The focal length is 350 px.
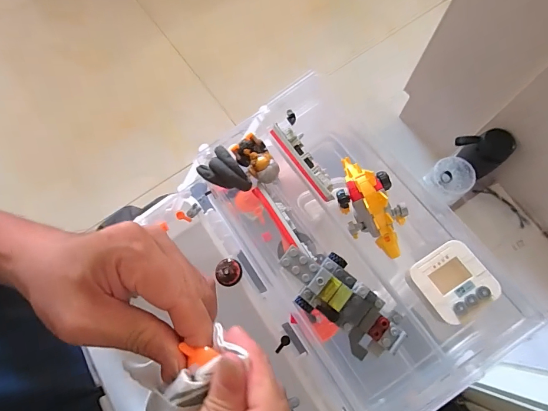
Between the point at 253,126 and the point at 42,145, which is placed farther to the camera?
the point at 42,145

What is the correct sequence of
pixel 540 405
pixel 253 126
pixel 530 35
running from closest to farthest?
pixel 253 126
pixel 540 405
pixel 530 35

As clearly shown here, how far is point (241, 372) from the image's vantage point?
0.626 feet

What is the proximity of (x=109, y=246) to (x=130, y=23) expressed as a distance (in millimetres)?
1218

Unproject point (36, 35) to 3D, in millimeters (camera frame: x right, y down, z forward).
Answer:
(-754, -542, 1121)

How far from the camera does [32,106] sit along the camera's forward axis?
115.5 centimetres

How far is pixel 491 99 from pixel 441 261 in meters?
0.820

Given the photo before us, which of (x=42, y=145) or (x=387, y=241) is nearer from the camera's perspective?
(x=387, y=241)

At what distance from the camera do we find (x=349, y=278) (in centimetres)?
23.1

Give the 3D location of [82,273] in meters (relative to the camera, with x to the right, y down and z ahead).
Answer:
(-0.113, 0.040, 0.208)

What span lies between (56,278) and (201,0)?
4.980 feet

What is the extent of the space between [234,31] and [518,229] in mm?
1356

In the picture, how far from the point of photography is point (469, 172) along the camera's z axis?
701 millimetres

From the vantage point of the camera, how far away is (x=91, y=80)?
117.8 cm

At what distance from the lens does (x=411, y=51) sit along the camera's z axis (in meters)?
0.813

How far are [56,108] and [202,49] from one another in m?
0.680

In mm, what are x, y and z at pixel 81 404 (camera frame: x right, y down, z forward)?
(-150, 156, 275)

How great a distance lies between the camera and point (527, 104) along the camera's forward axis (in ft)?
2.094

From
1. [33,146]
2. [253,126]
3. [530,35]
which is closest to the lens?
[253,126]

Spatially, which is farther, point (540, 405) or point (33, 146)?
point (33, 146)

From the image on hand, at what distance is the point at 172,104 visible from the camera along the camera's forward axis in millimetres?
1254

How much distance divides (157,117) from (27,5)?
0.544 metres

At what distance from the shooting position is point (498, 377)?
0.626 m
